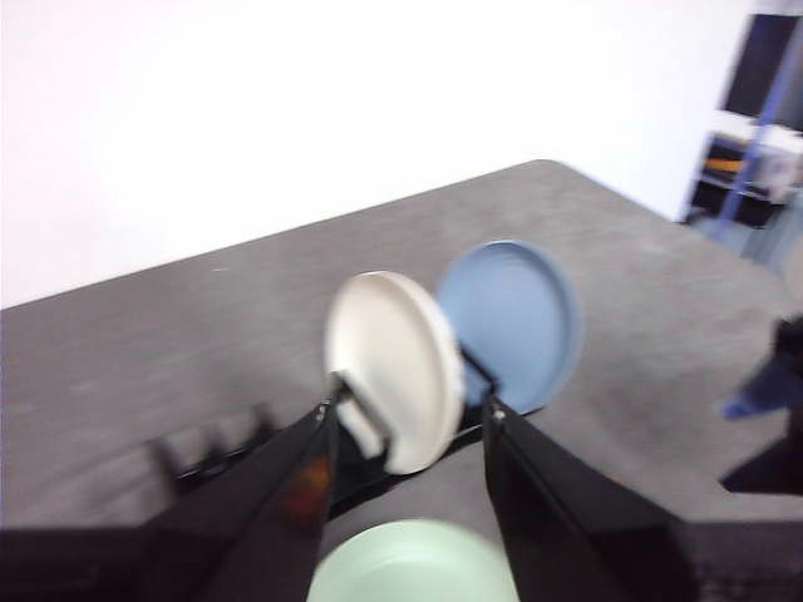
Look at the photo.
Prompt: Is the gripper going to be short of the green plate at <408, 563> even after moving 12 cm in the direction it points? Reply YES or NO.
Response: YES.

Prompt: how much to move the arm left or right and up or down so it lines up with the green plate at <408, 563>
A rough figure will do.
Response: 0 cm to the left; 33 cm down.

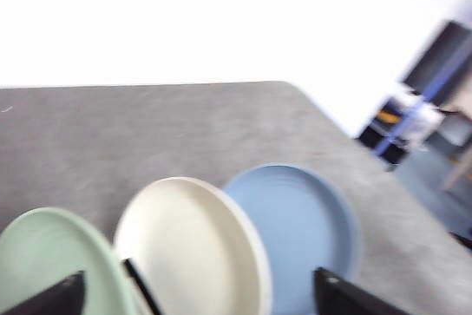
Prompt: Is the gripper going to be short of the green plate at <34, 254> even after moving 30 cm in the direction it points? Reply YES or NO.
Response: NO.

